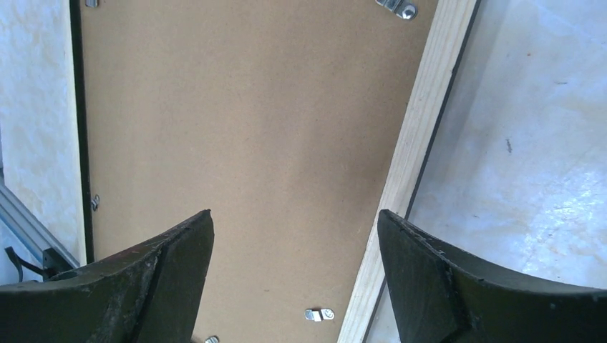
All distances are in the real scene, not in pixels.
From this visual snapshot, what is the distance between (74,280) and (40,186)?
1.573 feet

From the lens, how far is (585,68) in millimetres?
129

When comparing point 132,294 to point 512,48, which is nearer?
point 132,294

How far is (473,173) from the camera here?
0.159 meters

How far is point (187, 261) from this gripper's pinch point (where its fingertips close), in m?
0.055

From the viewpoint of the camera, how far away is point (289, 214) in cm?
22.3

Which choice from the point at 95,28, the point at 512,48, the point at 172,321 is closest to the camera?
the point at 172,321

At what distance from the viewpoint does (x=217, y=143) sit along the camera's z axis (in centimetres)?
24.4

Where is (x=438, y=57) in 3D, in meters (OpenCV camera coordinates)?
(0.066, -0.057, 0.149)

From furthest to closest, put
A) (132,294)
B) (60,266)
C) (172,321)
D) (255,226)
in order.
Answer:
1. (60,266)
2. (255,226)
3. (172,321)
4. (132,294)

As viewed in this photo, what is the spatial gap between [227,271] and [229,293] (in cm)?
2.2

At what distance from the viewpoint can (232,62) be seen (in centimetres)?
21.9

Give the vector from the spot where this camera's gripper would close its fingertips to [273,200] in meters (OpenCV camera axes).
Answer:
(-0.018, -0.001, 0.079)

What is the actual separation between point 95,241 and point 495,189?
42.4cm

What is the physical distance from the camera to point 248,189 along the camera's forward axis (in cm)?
23.8

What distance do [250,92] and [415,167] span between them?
12.2 centimetres

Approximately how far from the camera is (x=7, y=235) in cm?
50.6

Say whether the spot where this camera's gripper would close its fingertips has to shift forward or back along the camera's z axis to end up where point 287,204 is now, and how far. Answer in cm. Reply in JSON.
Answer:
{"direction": "forward", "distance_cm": 7.3}

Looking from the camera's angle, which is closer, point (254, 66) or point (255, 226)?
point (254, 66)

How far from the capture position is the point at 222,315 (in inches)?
11.25

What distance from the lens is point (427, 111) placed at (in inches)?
6.19

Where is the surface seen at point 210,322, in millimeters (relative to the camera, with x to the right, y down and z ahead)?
(-90, 144, 297)

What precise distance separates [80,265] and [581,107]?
519mm

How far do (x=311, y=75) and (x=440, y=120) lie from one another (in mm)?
80

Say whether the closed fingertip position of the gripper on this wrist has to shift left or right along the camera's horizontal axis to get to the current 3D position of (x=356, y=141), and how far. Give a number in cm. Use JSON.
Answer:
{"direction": "right", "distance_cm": 3.6}

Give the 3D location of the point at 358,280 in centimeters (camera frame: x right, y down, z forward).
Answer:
(3.6, 6.9, 19.9)
